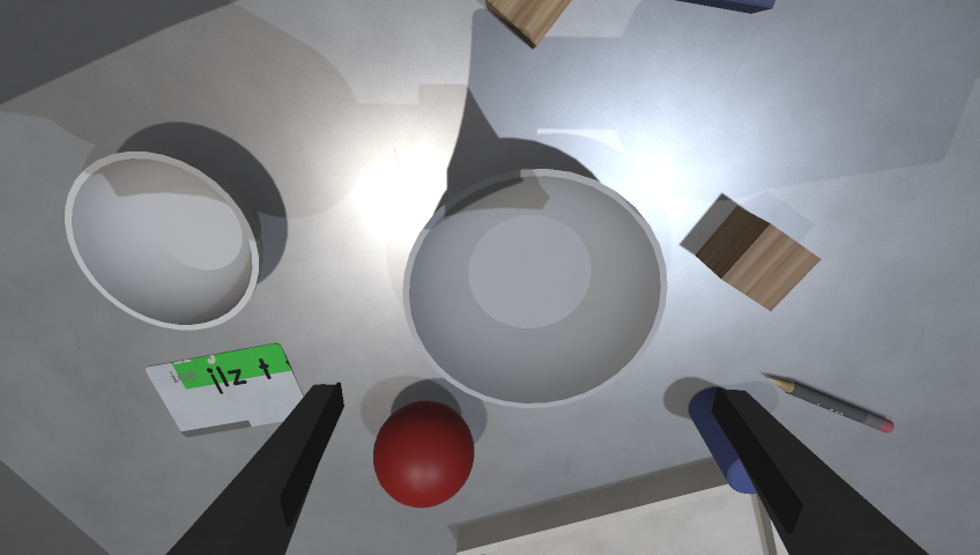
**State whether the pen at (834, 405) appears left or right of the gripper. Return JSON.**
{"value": "right"}

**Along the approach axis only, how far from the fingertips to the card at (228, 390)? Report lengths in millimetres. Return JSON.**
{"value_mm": 127}

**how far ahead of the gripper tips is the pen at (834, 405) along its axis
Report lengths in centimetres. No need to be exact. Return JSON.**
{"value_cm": 12}

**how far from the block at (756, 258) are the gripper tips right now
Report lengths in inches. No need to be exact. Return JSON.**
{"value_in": 6}

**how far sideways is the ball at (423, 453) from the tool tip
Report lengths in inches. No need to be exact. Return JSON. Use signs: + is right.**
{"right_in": -2}

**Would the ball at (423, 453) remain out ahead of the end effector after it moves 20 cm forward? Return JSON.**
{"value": false}

